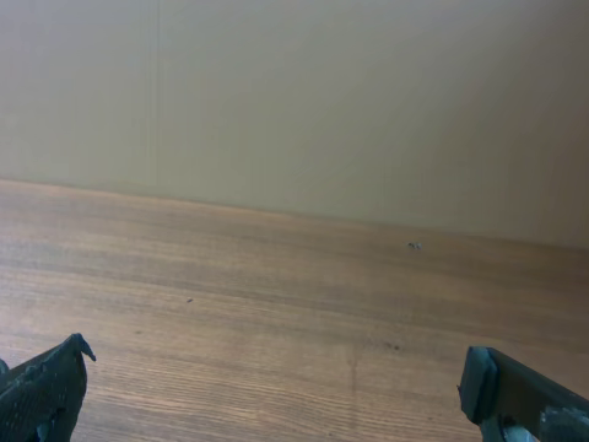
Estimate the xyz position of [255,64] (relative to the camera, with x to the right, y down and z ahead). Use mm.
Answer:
(-55, -219, 555)

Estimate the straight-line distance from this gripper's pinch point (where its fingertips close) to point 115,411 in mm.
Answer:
251

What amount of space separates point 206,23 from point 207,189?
0.789 ft

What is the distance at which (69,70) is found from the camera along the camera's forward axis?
56.4cm

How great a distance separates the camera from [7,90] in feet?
1.897

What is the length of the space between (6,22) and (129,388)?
1.796 feet

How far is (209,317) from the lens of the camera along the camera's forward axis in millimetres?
390

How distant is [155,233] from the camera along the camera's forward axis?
530 mm

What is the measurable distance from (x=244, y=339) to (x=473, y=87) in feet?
1.504

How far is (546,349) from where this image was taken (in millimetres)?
409

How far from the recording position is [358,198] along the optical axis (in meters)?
0.632

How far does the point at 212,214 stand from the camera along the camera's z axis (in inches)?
23.87

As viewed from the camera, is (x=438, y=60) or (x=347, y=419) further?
(x=438, y=60)

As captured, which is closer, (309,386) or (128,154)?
(309,386)

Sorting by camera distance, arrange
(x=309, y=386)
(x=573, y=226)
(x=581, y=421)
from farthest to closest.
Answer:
1. (x=573, y=226)
2. (x=309, y=386)
3. (x=581, y=421)

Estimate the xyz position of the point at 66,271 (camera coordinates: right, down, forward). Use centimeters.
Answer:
(-25.2, 5.7, 42.9)

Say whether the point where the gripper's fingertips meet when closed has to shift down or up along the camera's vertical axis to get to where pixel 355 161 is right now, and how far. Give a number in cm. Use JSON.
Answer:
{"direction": "up", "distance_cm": 12.5}

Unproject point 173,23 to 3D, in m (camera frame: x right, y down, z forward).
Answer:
(-0.166, -0.270, 0.536)

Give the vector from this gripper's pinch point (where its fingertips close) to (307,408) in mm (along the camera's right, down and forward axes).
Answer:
(13, 111, 214)

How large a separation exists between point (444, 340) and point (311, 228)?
258 millimetres

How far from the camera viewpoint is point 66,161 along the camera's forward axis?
0.622 meters

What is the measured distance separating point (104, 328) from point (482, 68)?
563mm

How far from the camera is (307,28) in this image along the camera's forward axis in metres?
0.534

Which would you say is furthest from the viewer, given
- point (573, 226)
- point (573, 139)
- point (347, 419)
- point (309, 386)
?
point (573, 226)

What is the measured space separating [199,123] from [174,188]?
0.379 ft

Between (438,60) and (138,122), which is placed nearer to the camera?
(438,60)

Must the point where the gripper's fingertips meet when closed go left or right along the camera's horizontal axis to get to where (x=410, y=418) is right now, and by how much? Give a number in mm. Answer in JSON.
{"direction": "right", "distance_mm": 94}
